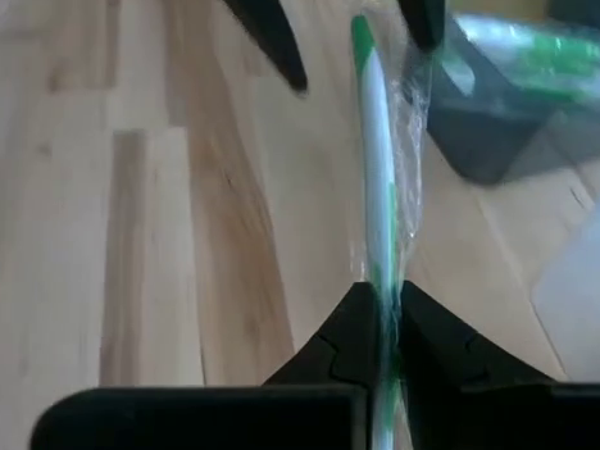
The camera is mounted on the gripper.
Find which of the green-and-white toothbrush at (375,163) and the surface at (175,164) lies farther from the camera.
A) the surface at (175,164)
B) the green-and-white toothbrush at (375,163)

A

How far do you reckon the surface at (475,364) is from the green-and-white toothbrush at (375,163)?
A) 0.15 meters
B) 0.07 meters
C) 0.04 meters

B

How far does the camera sit from the surface at (475,364)?
A) 0.06 meters
B) 0.04 meters

A

What's the depth of the surface at (159,368) in this frame?
A) 0.20 meters
B) 0.44 meters
C) 0.29 meters

A

Distance of the surface at (159,368) relative to the surface at (132,48)?
A) 0.48 meters
B) 0.12 meters
C) 0.24 meters

C

i need the depth for the surface at (505,292)
A) 0.33 meters
B) 0.23 meters
C) 0.47 meters
D) 0.16 meters

B

